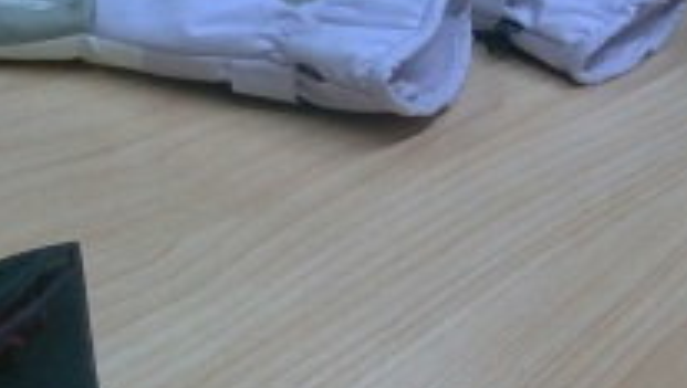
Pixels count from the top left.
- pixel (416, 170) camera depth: 26.0 centimeters
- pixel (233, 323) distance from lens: 18.9 centimeters
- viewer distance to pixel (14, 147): 26.5 centimeters
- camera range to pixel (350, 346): 18.3 centimeters
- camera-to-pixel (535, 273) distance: 21.0 centimeters
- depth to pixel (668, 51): 36.4 centimeters
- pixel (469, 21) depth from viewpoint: 32.8 centimeters
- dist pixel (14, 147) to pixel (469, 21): 19.5 centimeters
